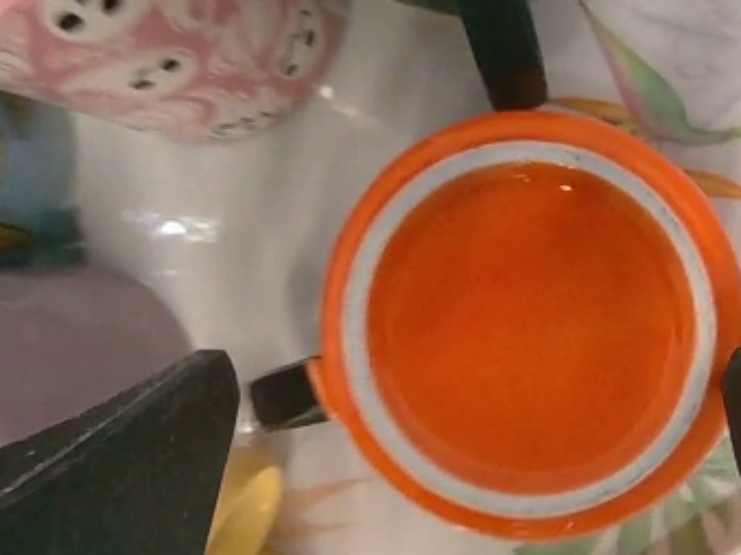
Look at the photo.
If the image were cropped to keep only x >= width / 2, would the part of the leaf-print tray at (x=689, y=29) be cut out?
no

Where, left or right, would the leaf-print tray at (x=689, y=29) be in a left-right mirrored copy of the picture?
left

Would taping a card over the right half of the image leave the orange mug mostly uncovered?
no

